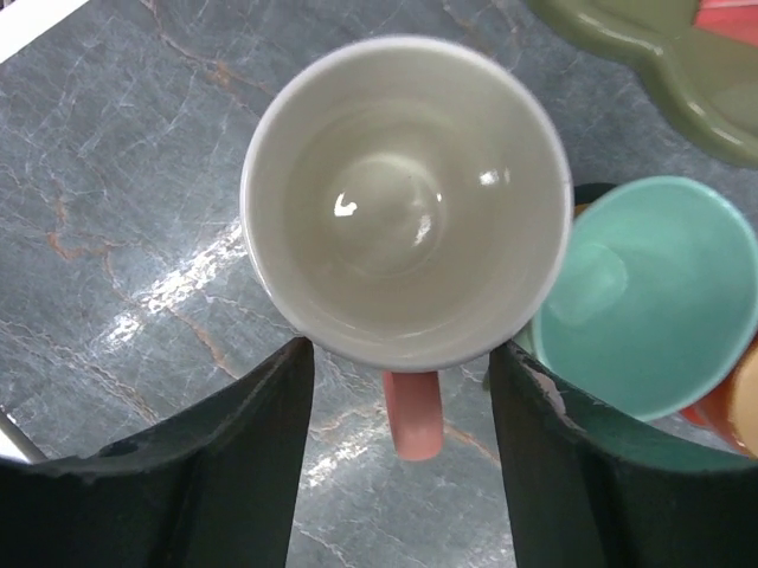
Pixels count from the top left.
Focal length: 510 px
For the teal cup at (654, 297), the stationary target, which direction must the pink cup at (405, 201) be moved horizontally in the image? right
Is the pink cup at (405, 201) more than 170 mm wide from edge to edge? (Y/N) N.
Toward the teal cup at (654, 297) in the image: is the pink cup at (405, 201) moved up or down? down
